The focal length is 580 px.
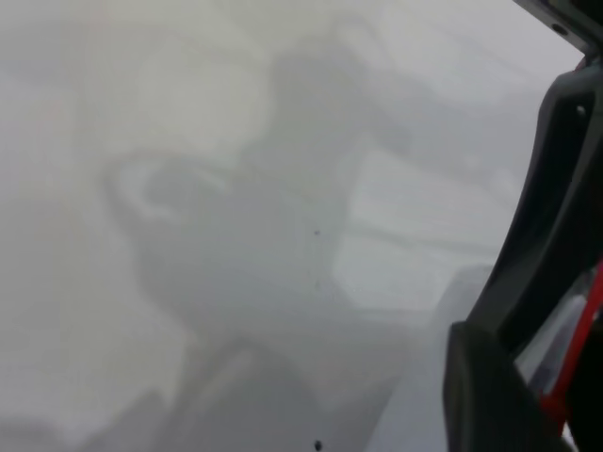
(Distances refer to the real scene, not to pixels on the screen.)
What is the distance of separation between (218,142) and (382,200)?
0.11 meters

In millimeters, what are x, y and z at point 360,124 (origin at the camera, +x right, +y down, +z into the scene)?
(35, -73, 388)

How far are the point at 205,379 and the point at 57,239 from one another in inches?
3.67

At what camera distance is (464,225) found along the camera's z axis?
401 mm

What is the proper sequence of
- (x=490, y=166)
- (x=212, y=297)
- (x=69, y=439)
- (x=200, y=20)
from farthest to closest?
1. (x=490, y=166)
2. (x=200, y=20)
3. (x=212, y=297)
4. (x=69, y=439)

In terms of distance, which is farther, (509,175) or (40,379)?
(509,175)

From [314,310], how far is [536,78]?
0.33m

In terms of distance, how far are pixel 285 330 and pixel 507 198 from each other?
222mm

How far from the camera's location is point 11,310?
24.3 centimetres

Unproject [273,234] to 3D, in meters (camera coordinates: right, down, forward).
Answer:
(-0.019, 0.001, 0.322)

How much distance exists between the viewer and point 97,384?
248 mm

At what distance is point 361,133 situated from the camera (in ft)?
1.26

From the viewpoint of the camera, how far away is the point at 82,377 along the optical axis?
0.25m

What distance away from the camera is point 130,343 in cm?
26.1

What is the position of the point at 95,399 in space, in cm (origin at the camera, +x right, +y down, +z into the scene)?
(-8.9, 7.1, 24.6)

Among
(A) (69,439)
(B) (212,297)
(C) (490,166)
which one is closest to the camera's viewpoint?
(A) (69,439)

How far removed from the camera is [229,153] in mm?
327

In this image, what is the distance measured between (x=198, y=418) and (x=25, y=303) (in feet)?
0.29

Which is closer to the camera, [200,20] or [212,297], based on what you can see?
[212,297]

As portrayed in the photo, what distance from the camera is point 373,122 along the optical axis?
39.5 cm

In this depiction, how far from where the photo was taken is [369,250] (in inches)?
13.88

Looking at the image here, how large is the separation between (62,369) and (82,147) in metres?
0.11

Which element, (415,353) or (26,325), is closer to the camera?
(26,325)
